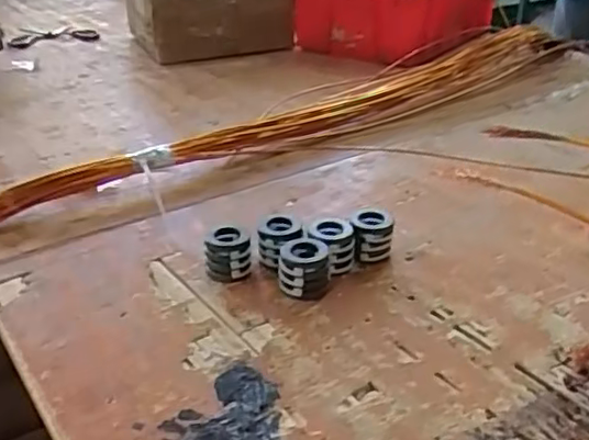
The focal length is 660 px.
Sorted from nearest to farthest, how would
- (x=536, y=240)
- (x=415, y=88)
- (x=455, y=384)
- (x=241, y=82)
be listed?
(x=455, y=384) < (x=536, y=240) < (x=415, y=88) < (x=241, y=82)

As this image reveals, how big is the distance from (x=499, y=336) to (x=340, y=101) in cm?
57.7

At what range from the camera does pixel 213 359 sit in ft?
1.843

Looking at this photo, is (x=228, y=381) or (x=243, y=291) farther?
(x=243, y=291)

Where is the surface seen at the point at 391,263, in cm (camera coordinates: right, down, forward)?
(10.2, 4.6, 69.6)

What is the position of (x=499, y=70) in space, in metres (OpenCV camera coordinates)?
(0.384, -0.280, 1.259)

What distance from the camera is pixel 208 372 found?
548 millimetres

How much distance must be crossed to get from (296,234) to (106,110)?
627mm

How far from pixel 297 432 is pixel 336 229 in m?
0.246

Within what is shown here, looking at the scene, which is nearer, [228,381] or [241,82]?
[228,381]

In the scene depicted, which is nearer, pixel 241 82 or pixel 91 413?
pixel 91 413

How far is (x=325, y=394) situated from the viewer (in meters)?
0.522

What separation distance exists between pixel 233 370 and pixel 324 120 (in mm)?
560

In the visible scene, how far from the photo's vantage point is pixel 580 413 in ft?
1.687

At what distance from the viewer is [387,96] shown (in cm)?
110.7

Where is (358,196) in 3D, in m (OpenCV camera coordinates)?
(0.082, -0.029, 0.852)

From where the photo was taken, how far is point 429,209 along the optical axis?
82.2cm

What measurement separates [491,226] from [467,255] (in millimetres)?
78

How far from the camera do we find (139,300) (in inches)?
25.14

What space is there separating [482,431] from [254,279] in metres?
0.271

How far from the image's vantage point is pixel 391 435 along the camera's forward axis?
1.598ft

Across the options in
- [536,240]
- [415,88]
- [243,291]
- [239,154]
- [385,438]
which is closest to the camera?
[385,438]

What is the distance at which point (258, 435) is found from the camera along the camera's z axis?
48.3cm
